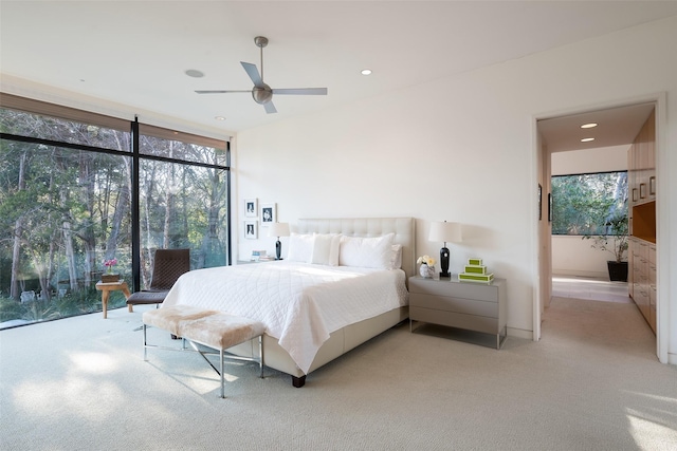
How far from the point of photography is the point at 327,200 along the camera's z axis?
509 cm

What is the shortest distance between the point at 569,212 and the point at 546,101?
5.44 metres

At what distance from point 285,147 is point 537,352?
461 cm

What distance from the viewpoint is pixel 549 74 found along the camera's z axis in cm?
336

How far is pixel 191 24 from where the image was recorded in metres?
2.90

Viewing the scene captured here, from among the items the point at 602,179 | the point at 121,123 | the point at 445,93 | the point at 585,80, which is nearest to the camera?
the point at 585,80

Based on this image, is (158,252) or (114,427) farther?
(158,252)

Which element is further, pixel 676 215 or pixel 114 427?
pixel 676 215

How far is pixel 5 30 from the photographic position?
2.96 m

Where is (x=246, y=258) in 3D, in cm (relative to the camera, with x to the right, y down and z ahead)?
(-179, 64, 630)

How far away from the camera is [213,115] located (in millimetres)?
5410

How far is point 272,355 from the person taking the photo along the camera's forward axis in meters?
2.64

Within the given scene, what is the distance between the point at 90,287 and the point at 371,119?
4.72 meters

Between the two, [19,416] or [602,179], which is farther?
[602,179]

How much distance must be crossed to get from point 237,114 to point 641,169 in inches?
226

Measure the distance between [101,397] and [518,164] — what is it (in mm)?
4344

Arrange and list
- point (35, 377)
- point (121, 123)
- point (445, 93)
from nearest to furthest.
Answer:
point (35, 377)
point (445, 93)
point (121, 123)

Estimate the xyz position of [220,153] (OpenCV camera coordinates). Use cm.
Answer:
(-233, -142, 636)

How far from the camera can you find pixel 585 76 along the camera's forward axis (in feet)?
10.5

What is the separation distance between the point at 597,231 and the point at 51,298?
10212mm

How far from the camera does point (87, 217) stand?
15.2 ft

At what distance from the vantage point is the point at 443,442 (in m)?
1.85

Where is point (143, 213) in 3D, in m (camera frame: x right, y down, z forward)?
(-3.15, -0.19, 5.20)
